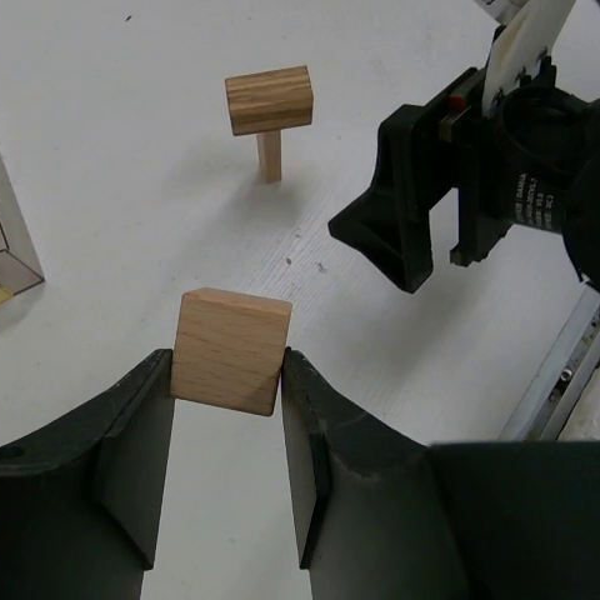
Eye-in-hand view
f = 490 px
How far would the fingers have to move in a straight line to touch the light-tan wood block?

1.7cm

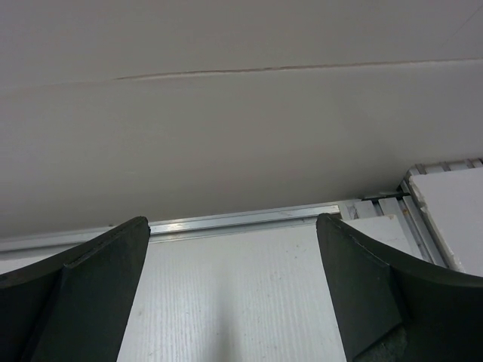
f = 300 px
How far would the fingers have to move in a straight line to touch the aluminium rail at column 241, row 220?

18.3cm

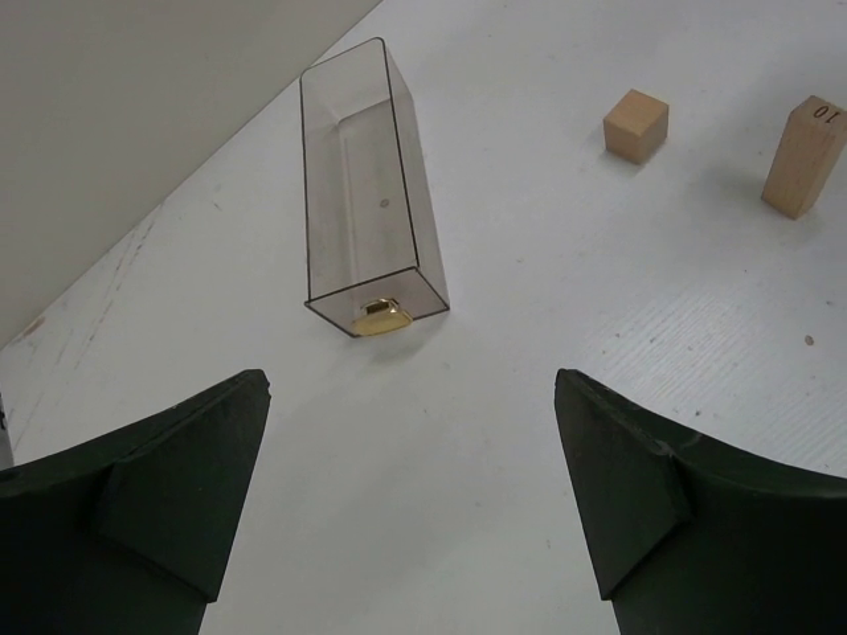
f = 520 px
How far would the fingers have to move in a straight line to touch the cube?

27.2cm

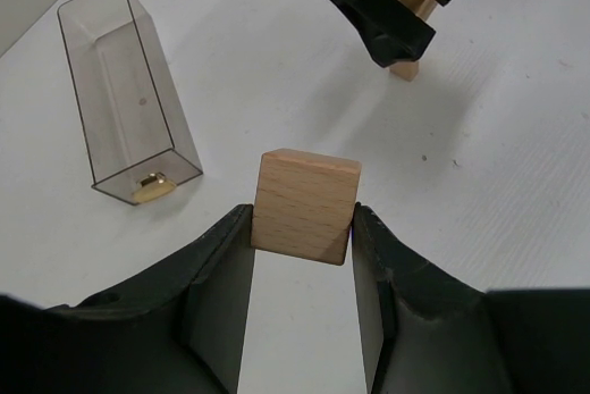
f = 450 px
How far would the fingers have to move in a straight line to touch the pale block?

2.1cm

